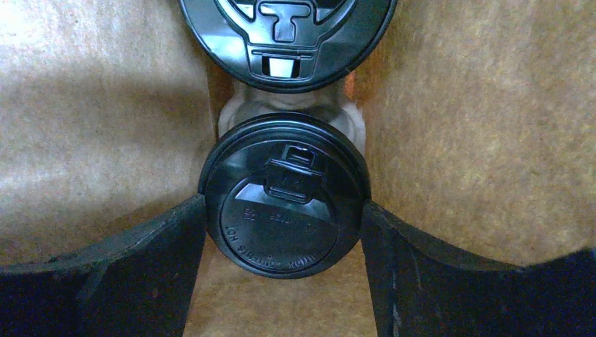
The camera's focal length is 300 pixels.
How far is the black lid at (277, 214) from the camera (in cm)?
14.7
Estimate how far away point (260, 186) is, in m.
0.136
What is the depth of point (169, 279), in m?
0.104
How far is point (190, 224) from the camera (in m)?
0.124
